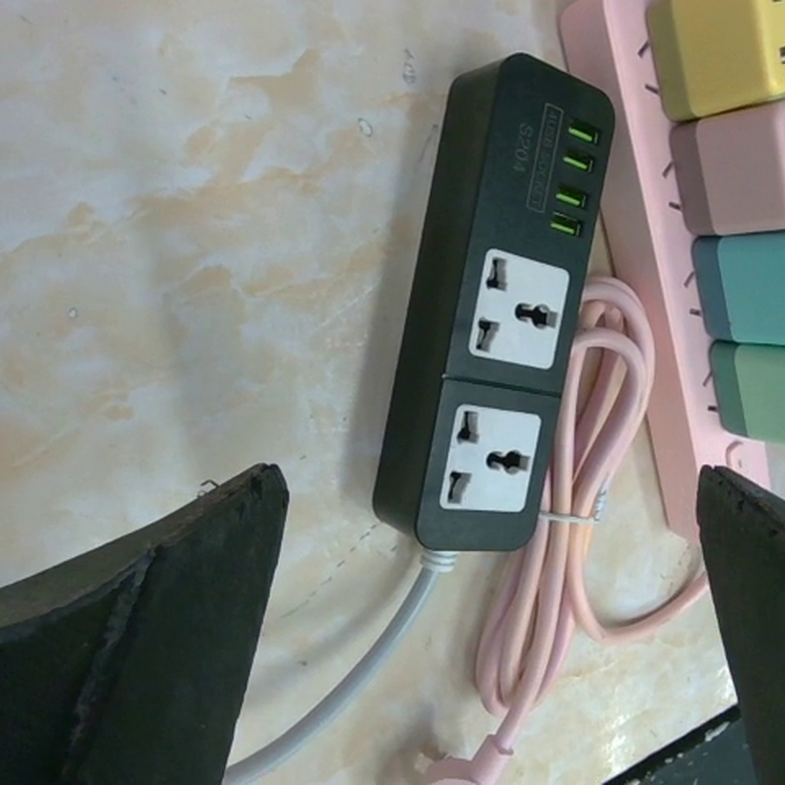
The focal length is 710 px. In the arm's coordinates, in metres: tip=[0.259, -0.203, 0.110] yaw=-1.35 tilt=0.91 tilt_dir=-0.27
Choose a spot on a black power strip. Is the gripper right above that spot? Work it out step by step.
Black power strip: at (504, 311)
Going straight down, the gripper lands at: (333, 426)
Error right in the picture ≈ 0.045 m
Error up in the picture ≈ 0.038 m
Picture right, in the arm's axes = (cos(yaw), sin(yaw)) = (cos(-1.35), sin(-1.35)) = (0.219, -0.976)
Picture up, in the arm's axes = (-sin(yaw), cos(yaw)) = (0.976, 0.219)
Move = error right × picture right + error up × picture up = 0.045 × (0.219, -0.976) + 0.038 × (0.976, 0.219) = (0.047, -0.036) m
Goal = tip + move = (0.259, -0.203) + (0.047, -0.036) = (0.306, -0.239) m
Distance to move = √(0.047² + (-0.036)²) = 0.059 m
Lined up (within 0.02 m)? 0.059 ≥ 0.02, so no
